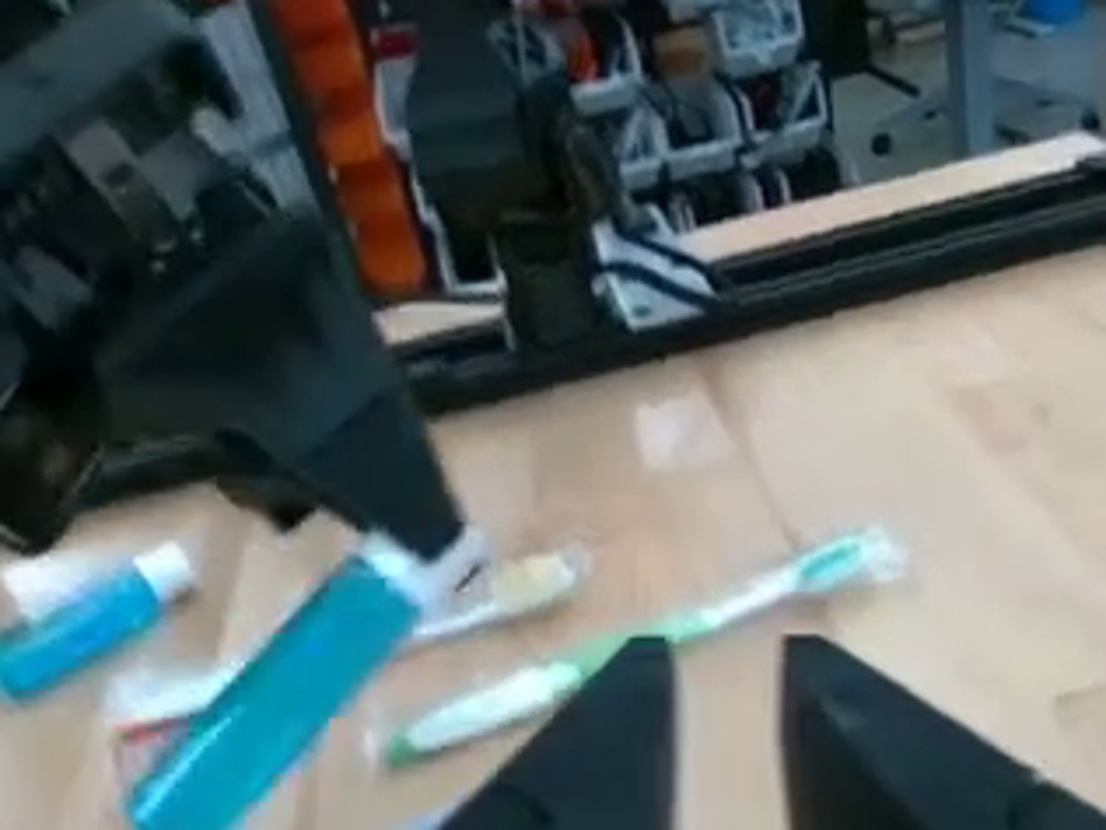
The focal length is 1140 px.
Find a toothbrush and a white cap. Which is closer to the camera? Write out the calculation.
Toothbrush: at (862, 555), depth ≈ 41.9 cm
White cap: at (162, 565), depth ≈ 49.9 cm
Compare the depths: 41.9 < 49.9
Answer: toothbrush
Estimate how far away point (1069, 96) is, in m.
3.206
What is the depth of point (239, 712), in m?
0.236
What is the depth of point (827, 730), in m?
0.086
